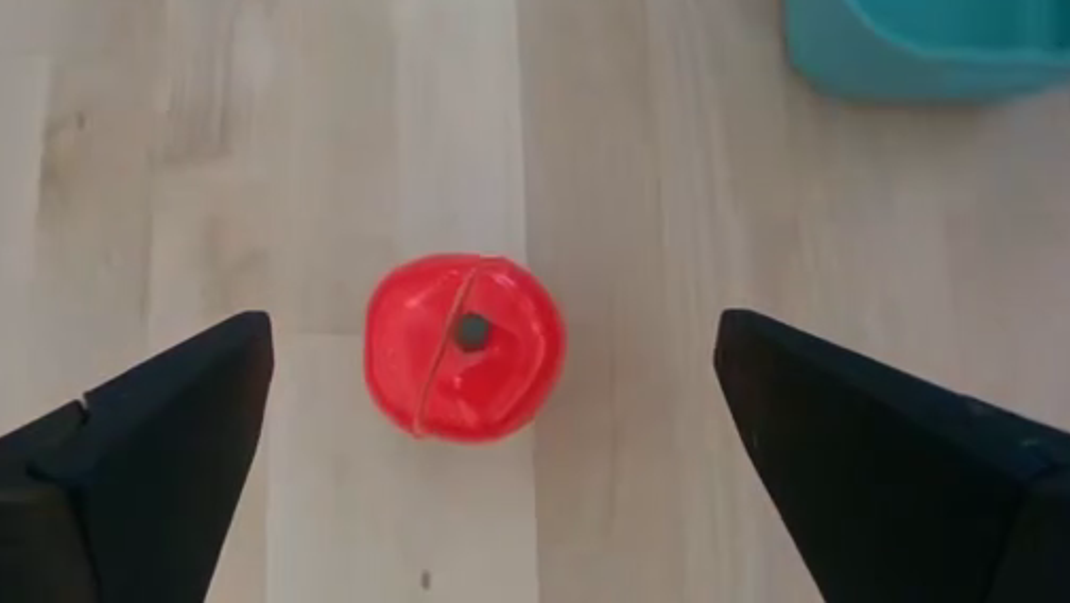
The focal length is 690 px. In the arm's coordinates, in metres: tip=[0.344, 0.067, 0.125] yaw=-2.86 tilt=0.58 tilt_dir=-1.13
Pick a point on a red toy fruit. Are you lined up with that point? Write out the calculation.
Red toy fruit: pixel (466, 345)
Where the gripper would land: (508, 363)
Offset right in the picture: about -0.011 m
Offset up in the picture: about 0.004 m
Picture right, in the arm's axes = (cos(yaw), sin(yaw)) = (cos(-2.86), sin(-2.86)) = (-0.961, -0.278)
Picture up, in the arm's axes = (-sin(yaw), cos(yaw)) = (0.278, -0.961)
Move = offset right * picture right + offset up * picture up = -0.011 * (-0.961, -0.278) + 0.004 * (0.278, -0.961) = (0.012, -0.001) m
Goal = tip + move = (0.344, 0.067) + (0.012, -0.001) = (0.356, 0.066) m
Distance to move = sqrt(0.012^2 + (-0.001)^2) = 0.012 m
Lined up (within 0.02 m)? 0.012 < 0.02, so yes
